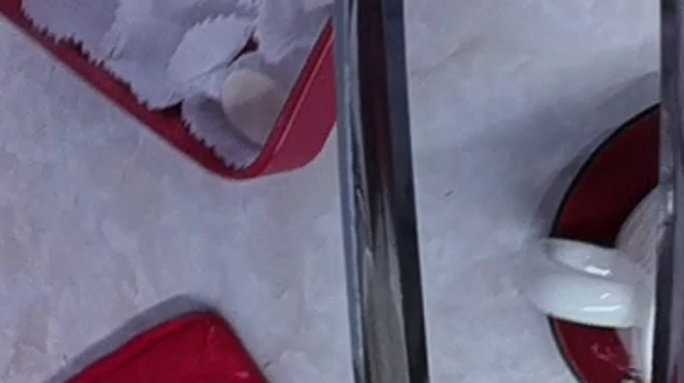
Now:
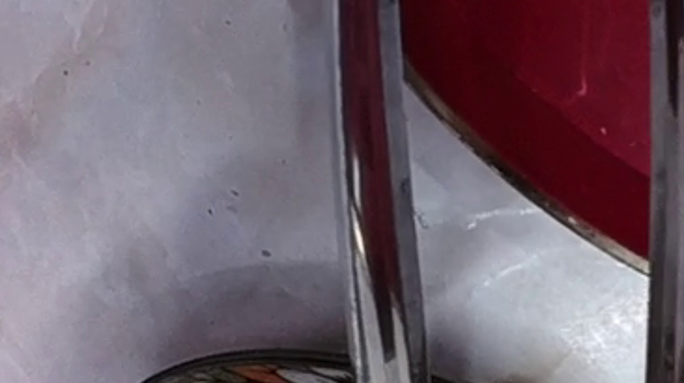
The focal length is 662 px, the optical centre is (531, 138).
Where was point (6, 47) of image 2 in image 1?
out of view
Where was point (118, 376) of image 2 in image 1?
[613, 113]
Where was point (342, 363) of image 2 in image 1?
out of view
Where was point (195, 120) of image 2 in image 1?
out of view
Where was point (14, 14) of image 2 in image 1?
out of view
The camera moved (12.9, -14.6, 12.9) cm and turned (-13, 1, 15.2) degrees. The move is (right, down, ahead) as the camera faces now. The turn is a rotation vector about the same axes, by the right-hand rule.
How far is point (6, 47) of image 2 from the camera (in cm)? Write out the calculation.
Same point in image 1: out of view, so can't triangulate
Depth by eye ≈ 12.2 cm
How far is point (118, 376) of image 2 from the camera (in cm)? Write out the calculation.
Same point in image 1: (613, 113)
Lens distortion: too large to triangulate
Depth by eye ≈ 14.6 cm
